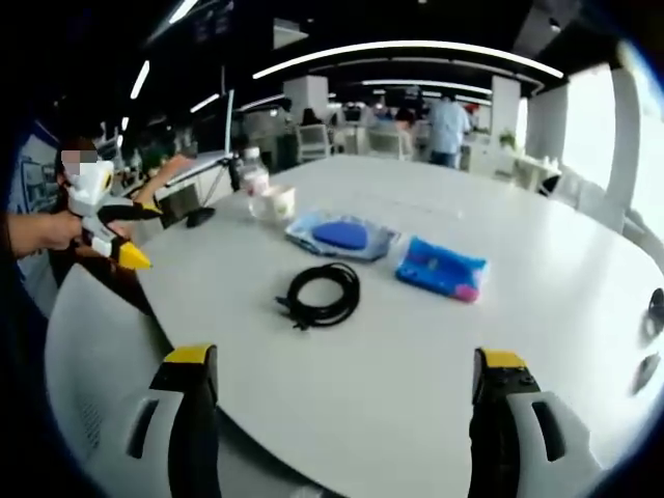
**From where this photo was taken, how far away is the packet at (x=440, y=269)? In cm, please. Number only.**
31.8

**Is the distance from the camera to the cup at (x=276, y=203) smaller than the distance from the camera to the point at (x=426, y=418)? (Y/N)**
N

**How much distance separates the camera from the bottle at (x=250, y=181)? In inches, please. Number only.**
18.0

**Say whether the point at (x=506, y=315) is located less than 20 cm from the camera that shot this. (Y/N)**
N

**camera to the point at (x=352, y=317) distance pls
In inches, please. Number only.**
10.6

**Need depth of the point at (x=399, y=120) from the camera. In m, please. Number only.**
2.335

